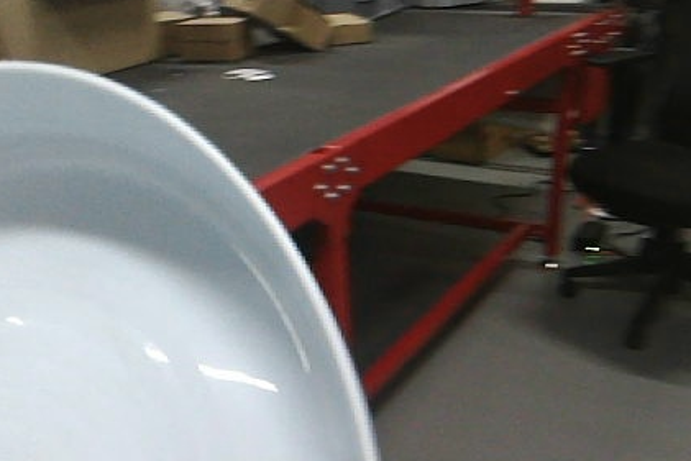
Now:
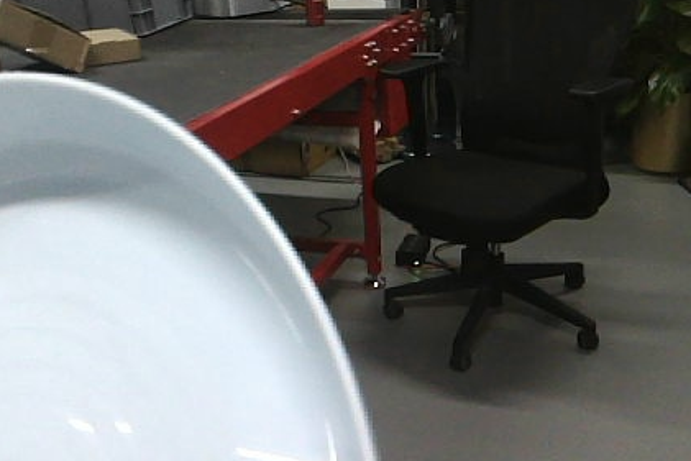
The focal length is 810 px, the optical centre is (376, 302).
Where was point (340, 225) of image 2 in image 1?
[518, 209]
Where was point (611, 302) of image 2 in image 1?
out of view
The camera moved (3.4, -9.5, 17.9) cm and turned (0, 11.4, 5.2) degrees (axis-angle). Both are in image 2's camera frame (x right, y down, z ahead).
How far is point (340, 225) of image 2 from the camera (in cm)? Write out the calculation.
In image 1: (518, 209)
Lens distortion: small
With the camera's turn undone = (518, 209) rotated by (0, -11.4, -5.2) degrees = (347, 205)
Parallax in y = 205 - 225 = -20 px
Pixels from centre = 205 - 302 = -97 px
Depth = (focal length * move down - pixels from centre * move ahead) / parallax = (810 * (-9.5) - (-97) * 17.9) / (-20) = (-7695 - (-1736.3)) / (-20) = -5958.7 / (-20) = 297.9 cm
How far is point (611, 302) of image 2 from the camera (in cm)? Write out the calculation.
In image 1: out of view, so can't triangulate
Depth by eye ≈ 244.3 cm
